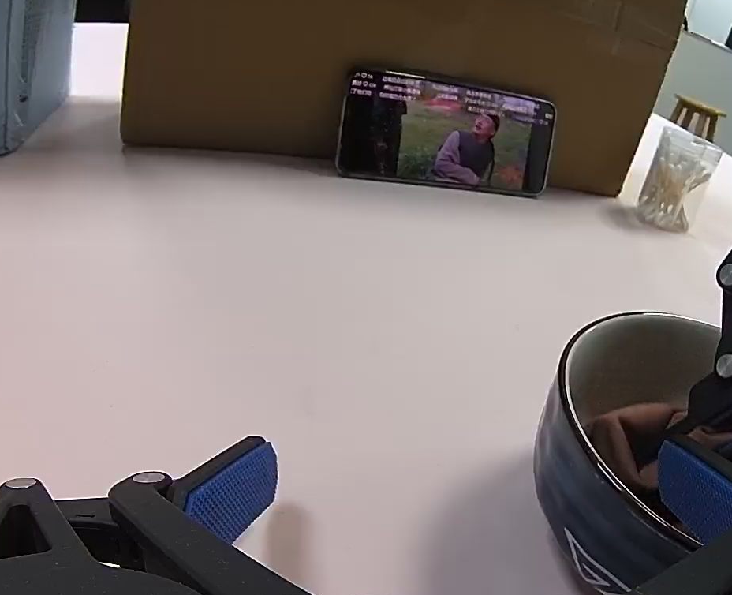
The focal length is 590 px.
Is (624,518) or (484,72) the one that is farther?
(484,72)

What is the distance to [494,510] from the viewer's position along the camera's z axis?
0.17m

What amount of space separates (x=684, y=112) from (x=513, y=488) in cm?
288.1

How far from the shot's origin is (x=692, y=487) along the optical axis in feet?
0.33

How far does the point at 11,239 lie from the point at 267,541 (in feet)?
0.70

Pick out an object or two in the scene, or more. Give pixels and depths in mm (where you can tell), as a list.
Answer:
- phone (446, 133): 412 mm
- cloth (626, 433)
- dark blue bowl (571, 495)

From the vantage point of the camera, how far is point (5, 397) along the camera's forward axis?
0.18 m

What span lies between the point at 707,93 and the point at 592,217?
2.92m

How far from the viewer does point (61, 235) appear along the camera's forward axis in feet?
0.90

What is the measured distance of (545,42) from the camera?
40.3cm

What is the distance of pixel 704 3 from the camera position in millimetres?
3671

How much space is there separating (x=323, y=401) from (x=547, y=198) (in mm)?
314

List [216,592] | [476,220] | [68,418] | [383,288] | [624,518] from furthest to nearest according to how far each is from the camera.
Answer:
[476,220], [383,288], [68,418], [624,518], [216,592]

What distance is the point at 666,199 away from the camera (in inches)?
17.38

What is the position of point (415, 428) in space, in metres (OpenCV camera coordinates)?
(0.017, 0.046, 0.202)

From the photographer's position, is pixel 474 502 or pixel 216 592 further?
pixel 474 502

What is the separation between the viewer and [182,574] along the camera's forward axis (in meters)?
0.07

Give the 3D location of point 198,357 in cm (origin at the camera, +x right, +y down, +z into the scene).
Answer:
(-6.4, 2.2, 21.6)
